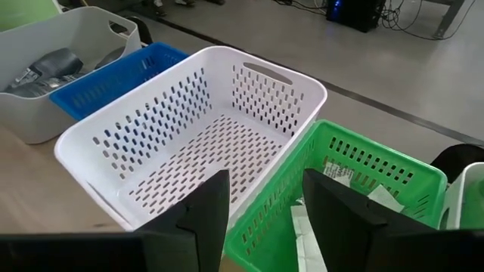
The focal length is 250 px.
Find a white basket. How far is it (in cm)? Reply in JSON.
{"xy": [203, 151], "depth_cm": 28.2}
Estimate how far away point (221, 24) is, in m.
2.536
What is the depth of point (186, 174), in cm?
26.1
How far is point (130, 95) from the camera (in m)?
0.220
